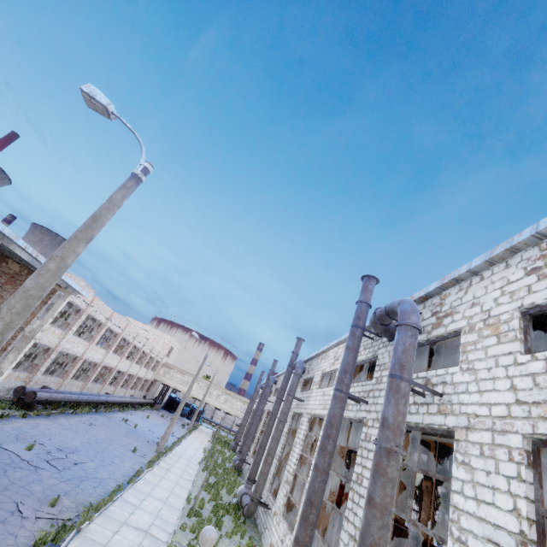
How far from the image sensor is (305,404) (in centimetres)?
1845

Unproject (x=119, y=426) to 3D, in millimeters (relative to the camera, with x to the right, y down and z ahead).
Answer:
(-14789, 14707, 26219)

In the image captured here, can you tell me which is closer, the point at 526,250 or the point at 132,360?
the point at 526,250

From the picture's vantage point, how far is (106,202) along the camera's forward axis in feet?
17.1

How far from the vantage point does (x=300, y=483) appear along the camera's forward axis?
1572 cm

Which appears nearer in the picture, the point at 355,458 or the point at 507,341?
the point at 507,341

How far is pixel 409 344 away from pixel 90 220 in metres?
8.09

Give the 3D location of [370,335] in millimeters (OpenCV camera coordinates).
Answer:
(4600, 2938, 12969)

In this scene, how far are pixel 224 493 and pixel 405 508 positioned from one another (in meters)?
23.3

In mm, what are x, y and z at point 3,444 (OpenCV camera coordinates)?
(-12663, 8007, 12844)

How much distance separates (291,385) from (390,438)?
13.8 meters

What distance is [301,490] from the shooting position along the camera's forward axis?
51.1 ft

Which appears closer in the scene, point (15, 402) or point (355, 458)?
point (15, 402)

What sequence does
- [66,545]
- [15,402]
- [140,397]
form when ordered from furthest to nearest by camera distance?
[140,397]
[15,402]
[66,545]

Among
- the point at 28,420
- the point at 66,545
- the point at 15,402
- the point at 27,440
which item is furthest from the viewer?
the point at 15,402

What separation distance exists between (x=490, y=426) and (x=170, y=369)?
55791mm

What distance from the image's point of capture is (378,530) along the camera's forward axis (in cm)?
566

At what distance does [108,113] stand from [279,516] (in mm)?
18856

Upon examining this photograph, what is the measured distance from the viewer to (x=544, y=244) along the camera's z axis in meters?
6.02

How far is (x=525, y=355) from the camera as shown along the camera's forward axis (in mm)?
5371

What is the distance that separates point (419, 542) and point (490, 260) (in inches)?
1084

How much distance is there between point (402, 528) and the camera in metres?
19.8

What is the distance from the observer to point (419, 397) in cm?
784
